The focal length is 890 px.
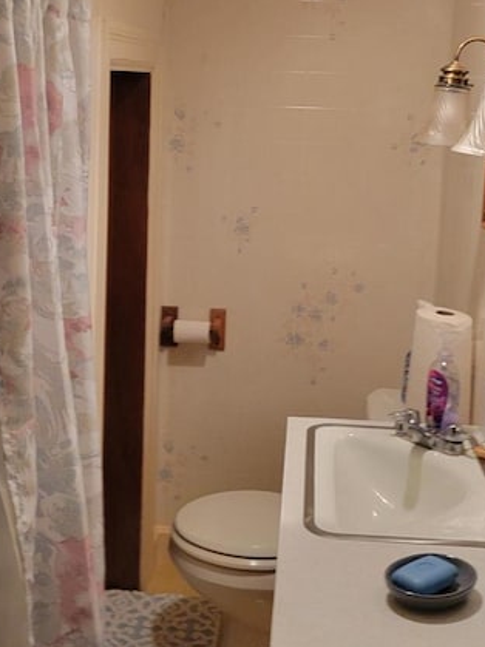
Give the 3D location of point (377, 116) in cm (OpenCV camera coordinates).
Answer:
(41, -63, 263)

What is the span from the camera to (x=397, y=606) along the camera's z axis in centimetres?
130

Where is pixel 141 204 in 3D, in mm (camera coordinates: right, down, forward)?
(-297, -351, 2573)

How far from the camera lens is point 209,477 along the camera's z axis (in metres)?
2.94

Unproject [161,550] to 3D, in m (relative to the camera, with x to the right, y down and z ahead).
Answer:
(-0.27, 0.74, 2.99)

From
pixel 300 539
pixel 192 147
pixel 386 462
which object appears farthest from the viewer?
pixel 192 147

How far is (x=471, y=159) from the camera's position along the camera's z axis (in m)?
2.26

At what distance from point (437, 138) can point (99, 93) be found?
0.74m

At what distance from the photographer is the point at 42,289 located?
52.5 inches

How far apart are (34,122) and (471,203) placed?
1.32 metres

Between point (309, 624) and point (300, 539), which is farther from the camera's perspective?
point (300, 539)

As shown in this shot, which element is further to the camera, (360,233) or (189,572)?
(360,233)

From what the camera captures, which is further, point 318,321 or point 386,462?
point 318,321

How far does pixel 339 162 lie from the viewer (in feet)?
8.77

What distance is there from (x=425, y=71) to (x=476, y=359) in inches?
37.8

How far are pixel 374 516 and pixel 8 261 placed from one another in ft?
3.14

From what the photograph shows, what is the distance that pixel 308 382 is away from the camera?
2.83 metres

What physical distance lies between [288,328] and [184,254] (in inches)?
15.8

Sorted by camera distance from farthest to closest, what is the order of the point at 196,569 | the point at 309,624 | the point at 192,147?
1. the point at 192,147
2. the point at 196,569
3. the point at 309,624

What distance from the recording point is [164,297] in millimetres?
2807

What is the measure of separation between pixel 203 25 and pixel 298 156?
0.49 m

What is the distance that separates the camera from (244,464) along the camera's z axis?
2912mm

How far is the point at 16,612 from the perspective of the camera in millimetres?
1274
